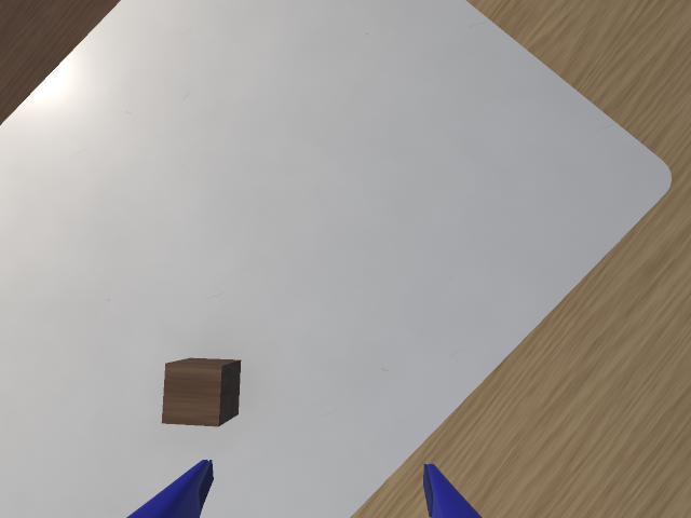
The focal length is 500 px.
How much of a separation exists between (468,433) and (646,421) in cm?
10.2

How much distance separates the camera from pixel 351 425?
30.6 centimetres

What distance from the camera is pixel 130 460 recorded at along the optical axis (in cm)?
32.0

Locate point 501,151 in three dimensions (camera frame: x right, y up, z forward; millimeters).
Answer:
(98, 68, 313)

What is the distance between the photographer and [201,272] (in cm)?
32.8

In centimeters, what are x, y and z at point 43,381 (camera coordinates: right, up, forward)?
(-20.2, -8.2, 33.2)

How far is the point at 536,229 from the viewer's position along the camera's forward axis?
0.306 meters

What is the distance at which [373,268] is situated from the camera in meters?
0.315

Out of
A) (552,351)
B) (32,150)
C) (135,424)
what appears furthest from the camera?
(32,150)

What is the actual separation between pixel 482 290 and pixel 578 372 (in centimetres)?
7.4

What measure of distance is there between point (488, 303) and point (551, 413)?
0.074 m

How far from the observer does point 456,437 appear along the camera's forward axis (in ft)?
0.986

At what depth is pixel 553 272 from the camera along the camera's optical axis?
0.991 feet

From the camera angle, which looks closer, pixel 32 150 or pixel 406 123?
pixel 406 123

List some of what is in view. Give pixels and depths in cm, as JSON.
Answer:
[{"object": "block", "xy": [201, 392], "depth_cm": 28.5}]

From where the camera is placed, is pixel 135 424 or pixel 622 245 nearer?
pixel 622 245

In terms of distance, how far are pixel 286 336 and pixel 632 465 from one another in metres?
0.217

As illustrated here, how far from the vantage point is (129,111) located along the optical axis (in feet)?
1.135
